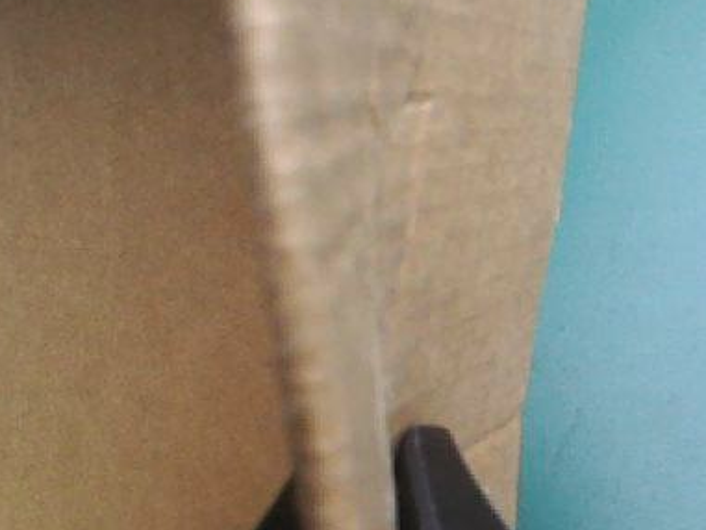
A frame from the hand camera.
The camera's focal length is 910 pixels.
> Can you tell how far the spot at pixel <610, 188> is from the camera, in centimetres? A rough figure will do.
It's about 44 cm away.
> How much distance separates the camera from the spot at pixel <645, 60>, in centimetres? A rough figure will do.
It's about 47 cm away.
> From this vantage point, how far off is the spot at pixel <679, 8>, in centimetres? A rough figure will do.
Roughly 47 cm from the viewpoint.
